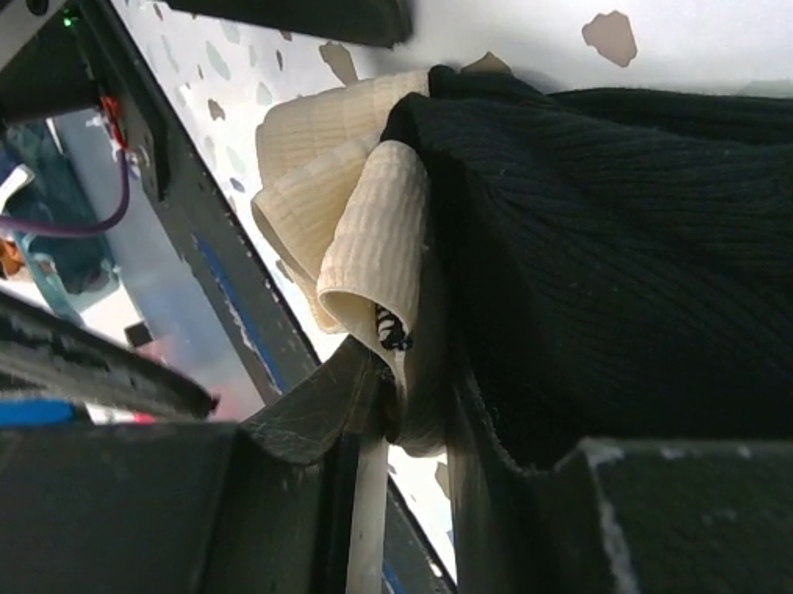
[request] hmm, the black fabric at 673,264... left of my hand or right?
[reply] Right.
